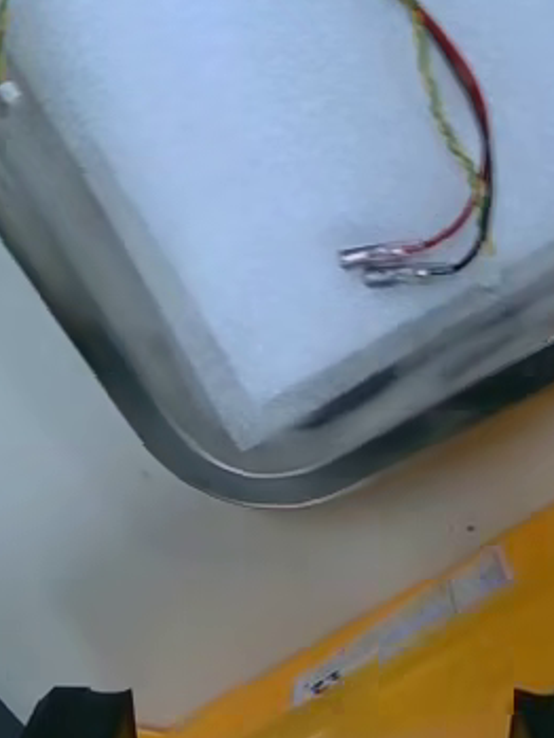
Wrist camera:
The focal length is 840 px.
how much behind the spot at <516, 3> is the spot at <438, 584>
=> Roughly 5.1 cm
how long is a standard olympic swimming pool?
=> 50 metres
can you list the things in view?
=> metal tray, white foam-like sheet, wires, yellow object with a label, pale surface, dark gripper tips
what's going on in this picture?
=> a rounded metal tray holds a white foam-like block with red, black and yellow-green wires on top, next to something yellow with a label on a pale surface.
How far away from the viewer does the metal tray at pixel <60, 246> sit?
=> Roughly 21.2 cm
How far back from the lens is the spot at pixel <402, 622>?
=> Roughly 23.1 cm
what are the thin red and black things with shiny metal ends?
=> wires with metal connectors
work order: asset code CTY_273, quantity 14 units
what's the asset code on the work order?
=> CTY_273
